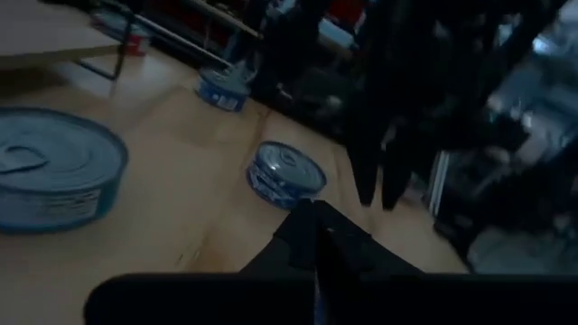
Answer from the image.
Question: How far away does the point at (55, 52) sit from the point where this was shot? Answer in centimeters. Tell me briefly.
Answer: Estimated at 25.0 cm.

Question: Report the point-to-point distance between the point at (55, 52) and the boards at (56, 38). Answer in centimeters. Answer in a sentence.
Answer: It comes to 3.4 cm.

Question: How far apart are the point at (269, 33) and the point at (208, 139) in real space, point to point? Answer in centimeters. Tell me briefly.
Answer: Somewhere around 27.8 cm.

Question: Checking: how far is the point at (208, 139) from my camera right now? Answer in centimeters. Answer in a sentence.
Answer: Its depth is about 34.7 cm.

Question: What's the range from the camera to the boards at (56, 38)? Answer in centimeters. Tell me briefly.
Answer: Depth: 27.1 cm.

